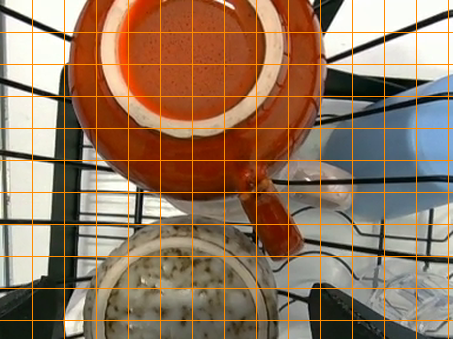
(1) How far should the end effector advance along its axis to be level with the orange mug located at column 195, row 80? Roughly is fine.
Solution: 0.03 m
